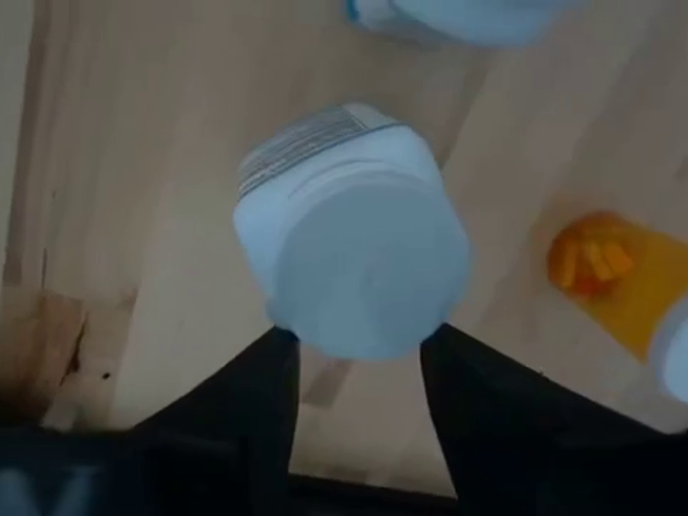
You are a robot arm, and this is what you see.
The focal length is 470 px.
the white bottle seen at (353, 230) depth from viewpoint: 9.0 centimeters
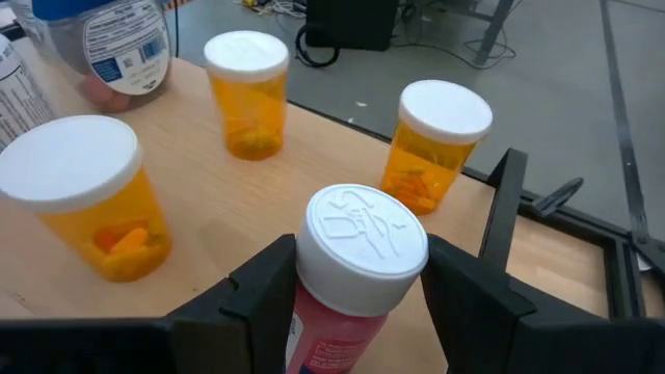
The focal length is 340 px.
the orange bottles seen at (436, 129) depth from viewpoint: 15.7 centimeters
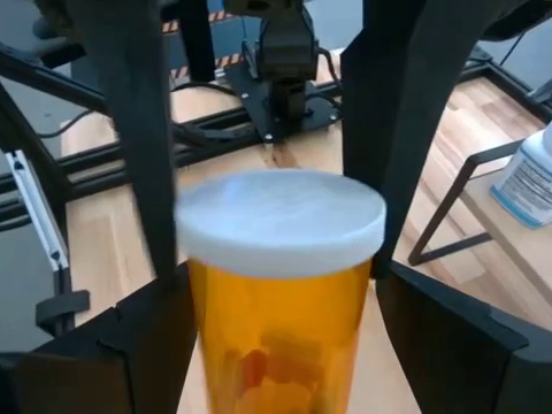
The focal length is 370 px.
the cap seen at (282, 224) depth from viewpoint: 7.3 centimeters
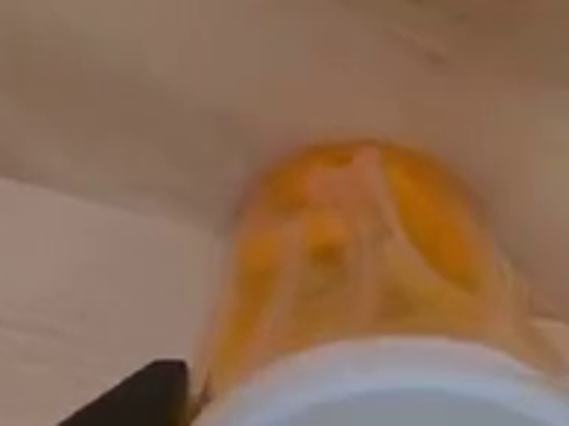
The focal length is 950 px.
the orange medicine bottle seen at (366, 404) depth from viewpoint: 7.8 centimeters
